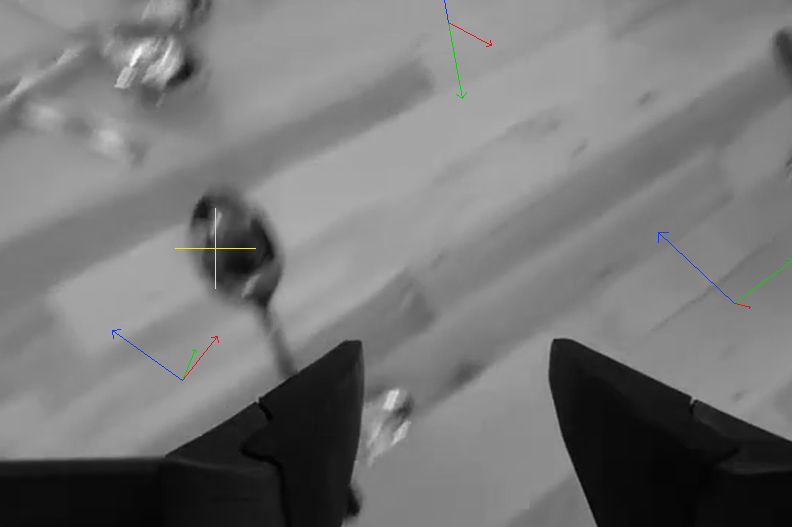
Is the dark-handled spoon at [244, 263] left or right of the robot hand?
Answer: left
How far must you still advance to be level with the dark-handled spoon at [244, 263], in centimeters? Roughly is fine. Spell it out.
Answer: seventeen centimetres
